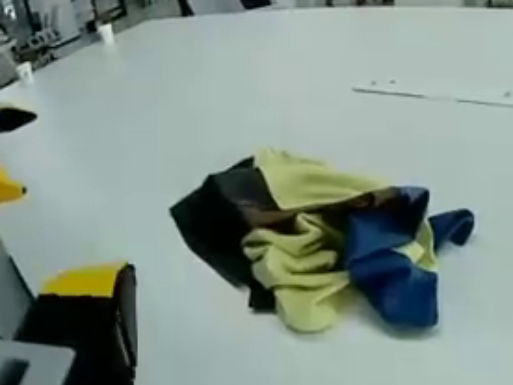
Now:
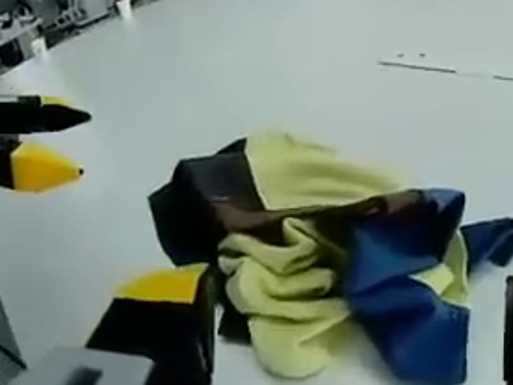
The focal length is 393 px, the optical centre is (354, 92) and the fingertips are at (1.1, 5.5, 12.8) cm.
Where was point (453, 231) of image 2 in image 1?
[422, 218]
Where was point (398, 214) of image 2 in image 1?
[382, 206]
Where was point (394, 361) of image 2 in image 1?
[385, 313]
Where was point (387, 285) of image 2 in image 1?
[376, 256]
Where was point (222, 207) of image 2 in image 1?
[247, 209]
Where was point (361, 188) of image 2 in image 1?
[349, 190]
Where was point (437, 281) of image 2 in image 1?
[412, 253]
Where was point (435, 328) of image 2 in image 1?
[413, 287]
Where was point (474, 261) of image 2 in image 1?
[439, 240]
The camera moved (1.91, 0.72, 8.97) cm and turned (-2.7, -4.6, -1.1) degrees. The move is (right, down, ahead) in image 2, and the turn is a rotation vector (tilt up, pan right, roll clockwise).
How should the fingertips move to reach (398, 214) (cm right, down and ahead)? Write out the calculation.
In image 1: (382, 206)
Lens distortion: small
Corrected for the turn = (382, 206) rotated by (2.7, 4.6, 1.1) degrees = (411, 188)
Shift in y = 188 - 214 = -26 px
Pixels from centre = 188 - 92 = 96 px
Depth = (focal length * move down - pixels from centre * move ahead) / shift = (393 * 0.72 - 96 * 8.97) / (-26) = (282.96 - 861.12) / (-26) = -578.16 / (-26) = 22.2 cm
Right of the camera ~ 2.6 cm
Down from the camera ~ 7.2 cm
From the fingertips = (right, down, depth) - fingertips = (2.6, 7.2, 22.2) - (1.1, 5.5, 12.8) = (1.5, 1.7, 9.4) cm
Would closing now pinch that exact spot? no
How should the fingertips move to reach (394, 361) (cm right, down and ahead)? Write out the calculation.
In image 1: (385, 313)
Lens distortion: too large to triangulate
Estimated depth ~ 17.2 cm
Right of the camera ~ 2.1 cm
Down from the camera ~ 14.2 cm
From the fingertips = (right, down, depth) - fingertips = (2.1, 14.2, 17.2) - (1.1, 5.5, 12.8) = (1.0, 8.7, 4.4) cm
Would closing now pinch that exact spot? no
